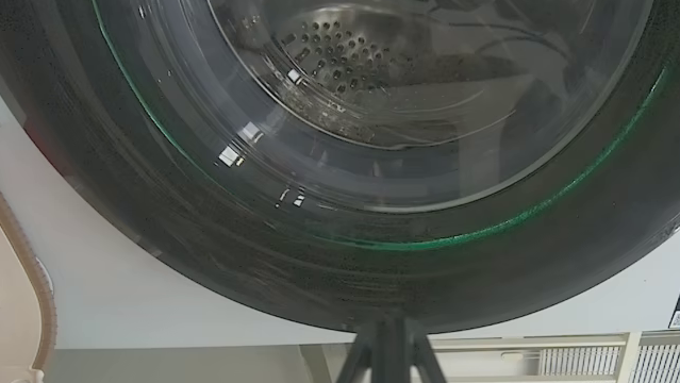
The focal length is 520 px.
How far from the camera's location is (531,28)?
36.6 cm

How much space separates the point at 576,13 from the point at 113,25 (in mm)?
298

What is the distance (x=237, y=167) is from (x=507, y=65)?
21.3cm

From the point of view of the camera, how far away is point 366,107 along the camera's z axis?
0.419 metres

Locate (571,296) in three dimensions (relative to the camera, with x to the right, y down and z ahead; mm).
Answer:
(176, 78, 373)

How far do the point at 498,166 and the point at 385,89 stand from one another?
103mm

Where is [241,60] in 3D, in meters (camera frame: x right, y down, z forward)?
(-0.071, -0.094, 0.412)

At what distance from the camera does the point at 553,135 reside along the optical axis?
1.240ft

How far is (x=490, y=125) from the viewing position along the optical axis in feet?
1.299

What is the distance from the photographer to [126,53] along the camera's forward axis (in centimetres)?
36.9

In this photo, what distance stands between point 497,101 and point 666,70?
11.2cm

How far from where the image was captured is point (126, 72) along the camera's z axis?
0.372 m

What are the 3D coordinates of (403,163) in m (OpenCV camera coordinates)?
(0.051, -0.022, 0.420)

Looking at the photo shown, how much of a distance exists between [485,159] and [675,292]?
0.615 ft

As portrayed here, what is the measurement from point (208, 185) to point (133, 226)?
0.206ft

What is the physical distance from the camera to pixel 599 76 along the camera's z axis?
35.5 cm

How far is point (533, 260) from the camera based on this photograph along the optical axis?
37.9cm

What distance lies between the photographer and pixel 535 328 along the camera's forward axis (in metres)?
0.414
